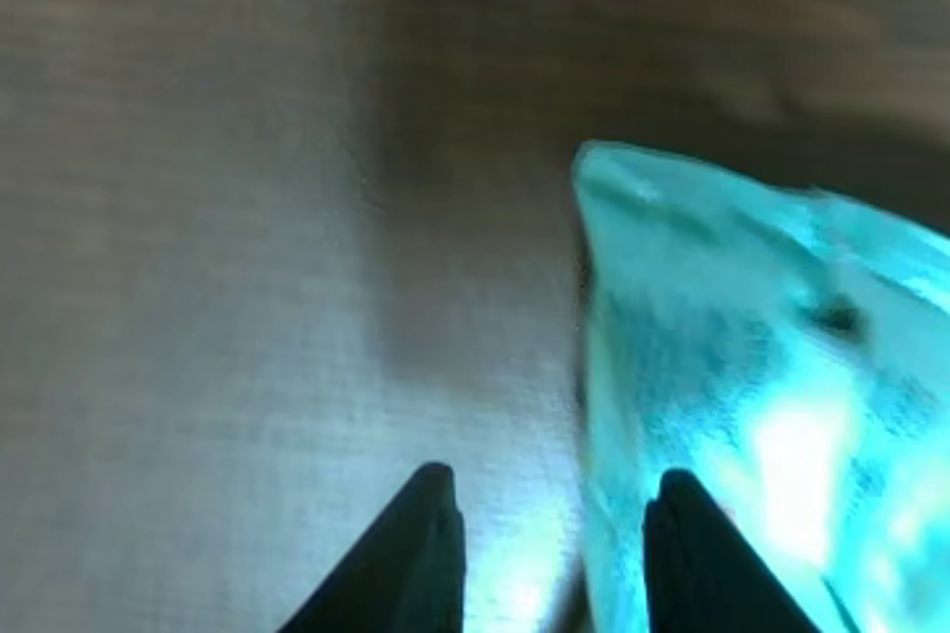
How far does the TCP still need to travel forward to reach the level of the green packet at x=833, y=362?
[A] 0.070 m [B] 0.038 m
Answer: B
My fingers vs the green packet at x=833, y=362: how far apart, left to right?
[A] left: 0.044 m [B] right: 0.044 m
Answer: B
